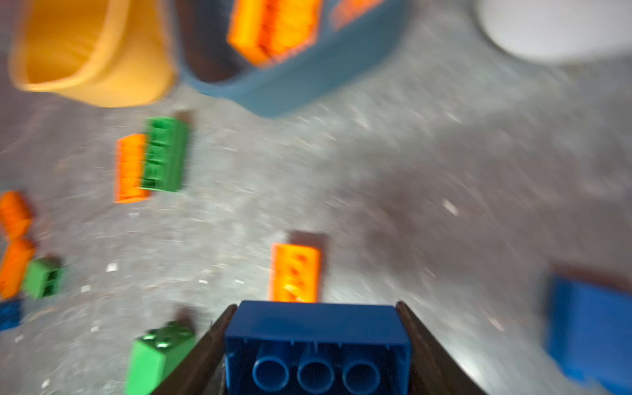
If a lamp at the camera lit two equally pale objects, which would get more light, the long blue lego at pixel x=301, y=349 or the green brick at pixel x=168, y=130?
The long blue lego.
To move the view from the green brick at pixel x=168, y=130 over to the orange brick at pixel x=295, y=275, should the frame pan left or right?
Right.
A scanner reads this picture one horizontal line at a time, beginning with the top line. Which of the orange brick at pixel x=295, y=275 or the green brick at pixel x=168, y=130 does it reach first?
The green brick.
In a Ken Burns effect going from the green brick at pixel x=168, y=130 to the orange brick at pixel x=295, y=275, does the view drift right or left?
Right.
